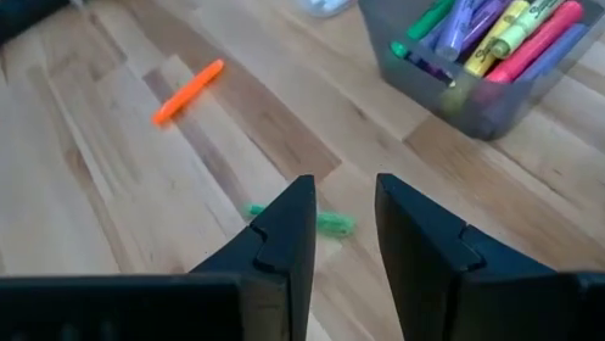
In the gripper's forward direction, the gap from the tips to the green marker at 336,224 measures 14.4 cm.
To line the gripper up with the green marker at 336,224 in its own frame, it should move 0.7 cm to the right and 11.2 cm down.
